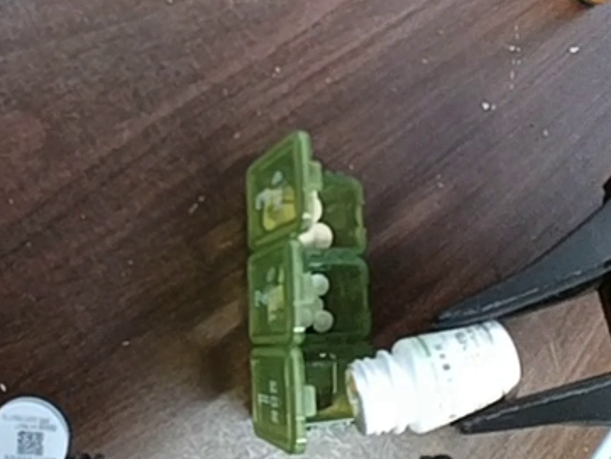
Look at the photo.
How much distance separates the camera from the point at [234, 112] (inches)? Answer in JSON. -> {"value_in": 8.5}
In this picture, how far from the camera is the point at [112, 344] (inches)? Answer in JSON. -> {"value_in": 7.1}
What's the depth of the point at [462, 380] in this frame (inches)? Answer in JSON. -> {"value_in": 6.1}
